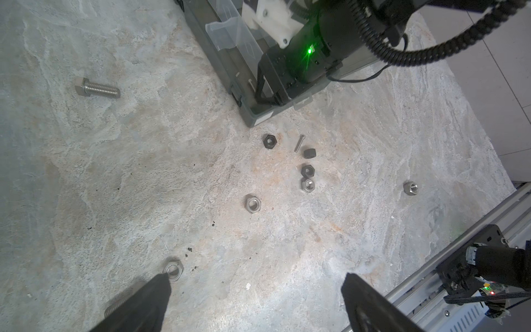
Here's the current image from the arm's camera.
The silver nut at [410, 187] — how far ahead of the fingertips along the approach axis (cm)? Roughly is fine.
26 cm.
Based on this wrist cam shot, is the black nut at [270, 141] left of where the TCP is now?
No.
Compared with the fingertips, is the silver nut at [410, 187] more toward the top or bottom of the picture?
Top.
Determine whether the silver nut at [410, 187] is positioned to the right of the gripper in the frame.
Yes.
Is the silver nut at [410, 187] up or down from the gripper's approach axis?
Down.
